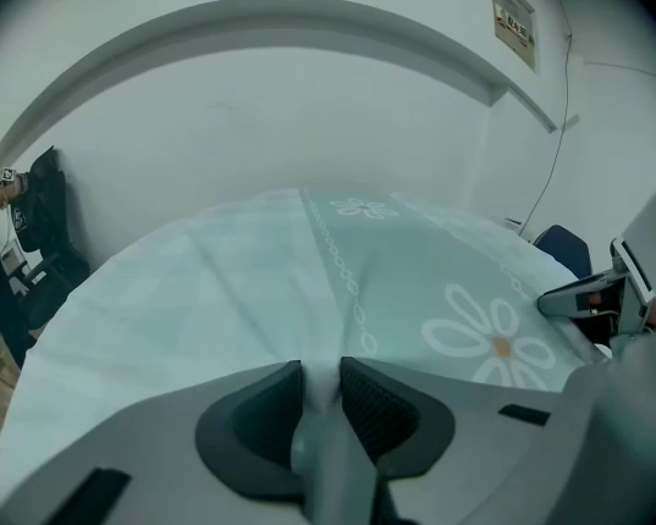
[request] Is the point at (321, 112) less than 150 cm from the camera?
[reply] Yes.
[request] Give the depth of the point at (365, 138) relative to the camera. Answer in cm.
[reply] 73.3 cm.
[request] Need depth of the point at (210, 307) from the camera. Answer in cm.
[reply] 13.3 cm.
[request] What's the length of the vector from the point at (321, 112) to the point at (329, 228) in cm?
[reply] 67.4 cm.
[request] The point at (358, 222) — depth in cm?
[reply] 31.5 cm.
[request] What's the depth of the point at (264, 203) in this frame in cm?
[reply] 38.6 cm.
